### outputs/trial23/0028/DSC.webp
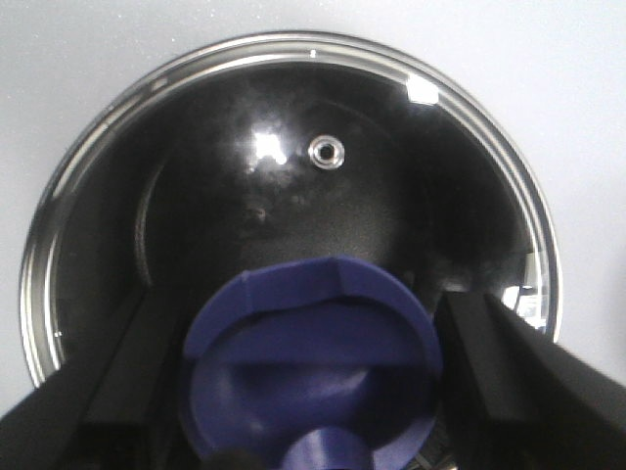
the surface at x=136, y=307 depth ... 4 in
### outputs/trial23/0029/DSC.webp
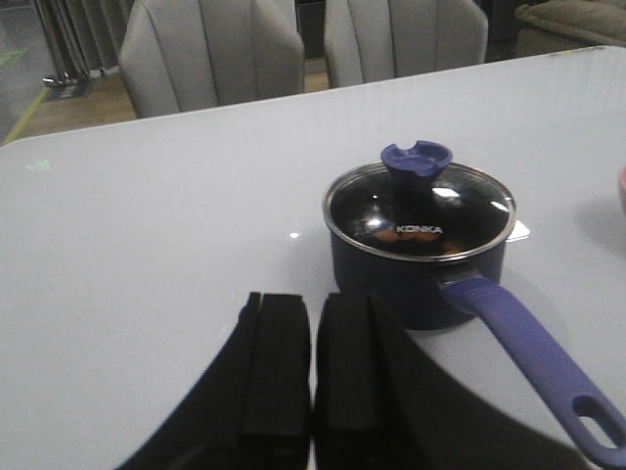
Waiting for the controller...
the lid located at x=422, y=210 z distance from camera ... 16 in
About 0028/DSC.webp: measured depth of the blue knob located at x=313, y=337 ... 4 in
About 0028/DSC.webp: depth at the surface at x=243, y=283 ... 4 in
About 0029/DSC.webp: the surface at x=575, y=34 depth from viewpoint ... 62 in
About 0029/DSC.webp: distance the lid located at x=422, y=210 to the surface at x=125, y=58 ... 40 in
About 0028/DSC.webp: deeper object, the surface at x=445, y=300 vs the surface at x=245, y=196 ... the surface at x=245, y=196
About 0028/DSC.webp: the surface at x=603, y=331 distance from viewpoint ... 11 in
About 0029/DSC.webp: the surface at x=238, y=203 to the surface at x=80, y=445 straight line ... 13 in
